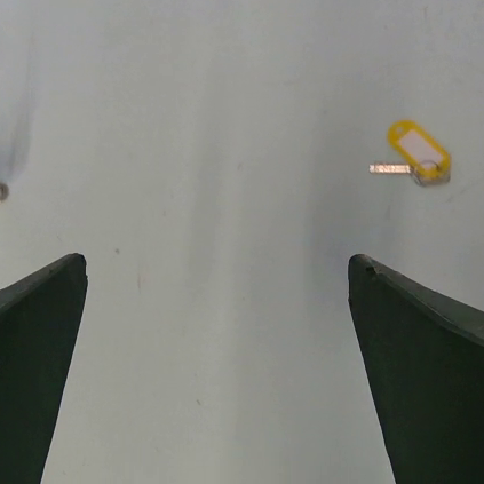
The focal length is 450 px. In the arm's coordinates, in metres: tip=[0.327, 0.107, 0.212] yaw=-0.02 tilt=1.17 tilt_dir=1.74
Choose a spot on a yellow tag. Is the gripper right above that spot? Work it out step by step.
Yellow tag: pixel (428, 158)
Going straight down, the gripper lands at: (331, 293)
Error right in the image ≈ 0.074 m
Error up in the image ≈ 0.090 m
Image right, in the arm's axes = (cos(yaw), sin(yaw)) = (cos(-0.02), sin(-0.02)) = (1.000, -0.020)
Image up, in the arm's axes = (-sin(yaw), cos(yaw)) = (0.020, 1.000)
Move = error right × image right + error up × image up = 0.074 × (1.000, -0.020) + 0.090 × (0.020, 1.000) = (0.076, 0.089) m
Target = tip + move = (0.327, 0.107) + (0.076, 0.089) = (0.403, 0.196) m
Length of the move = √(0.076² + 0.089²) = 0.117 m
Lined up (within 0.02 m)? 0.117 ≥ 0.02, so no
